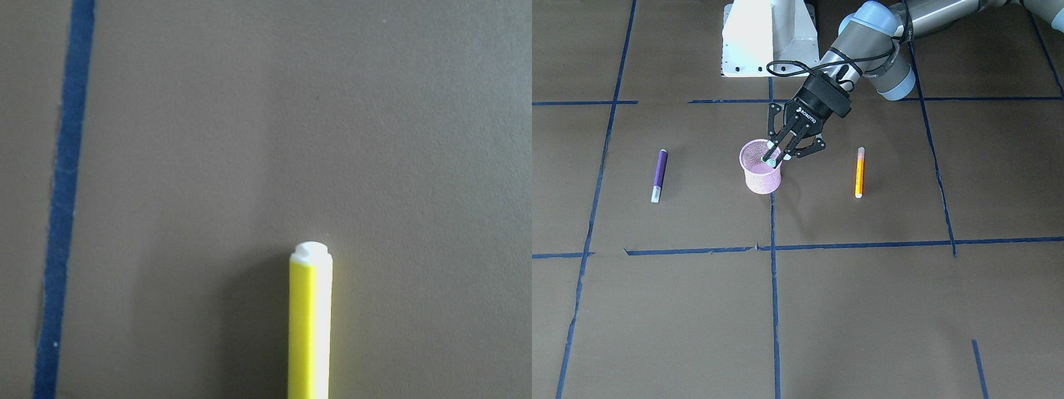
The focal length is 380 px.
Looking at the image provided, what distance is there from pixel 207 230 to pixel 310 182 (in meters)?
0.046

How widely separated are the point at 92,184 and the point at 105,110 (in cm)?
3.0

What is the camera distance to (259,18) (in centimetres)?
14.9

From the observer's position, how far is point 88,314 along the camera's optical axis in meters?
0.159

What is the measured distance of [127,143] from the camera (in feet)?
0.506

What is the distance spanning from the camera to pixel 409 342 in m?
0.155

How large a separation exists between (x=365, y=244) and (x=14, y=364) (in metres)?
0.156

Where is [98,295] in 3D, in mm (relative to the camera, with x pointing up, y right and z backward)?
(-40, -70, -159)

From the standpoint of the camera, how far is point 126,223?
0.156m

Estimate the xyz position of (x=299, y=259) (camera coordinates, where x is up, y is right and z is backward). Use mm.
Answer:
(-23, 12, -144)

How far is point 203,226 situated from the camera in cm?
15.5

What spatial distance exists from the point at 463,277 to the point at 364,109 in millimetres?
77

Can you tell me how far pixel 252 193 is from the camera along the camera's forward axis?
154 mm

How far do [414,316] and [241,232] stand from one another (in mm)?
77

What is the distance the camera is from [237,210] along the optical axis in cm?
15.4

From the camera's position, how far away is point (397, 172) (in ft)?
0.495

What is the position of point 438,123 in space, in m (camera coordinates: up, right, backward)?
(0.029, 0.066, -0.149)

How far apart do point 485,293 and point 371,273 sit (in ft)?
0.149
